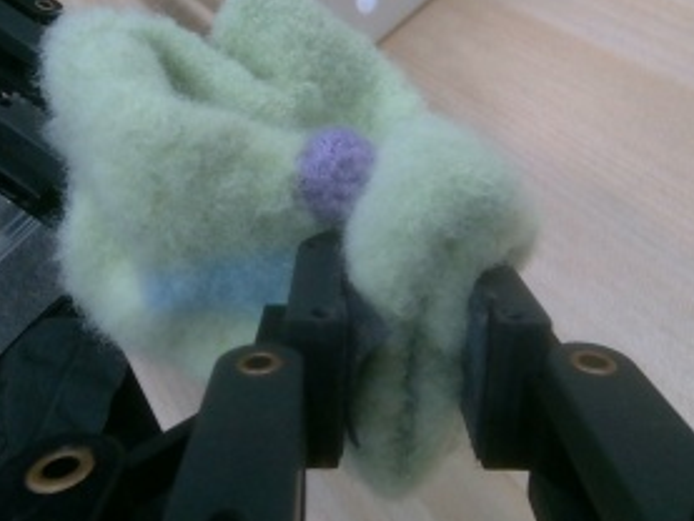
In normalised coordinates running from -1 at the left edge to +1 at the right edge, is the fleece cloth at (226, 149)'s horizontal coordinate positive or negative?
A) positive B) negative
B

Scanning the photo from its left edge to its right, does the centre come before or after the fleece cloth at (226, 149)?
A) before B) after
B

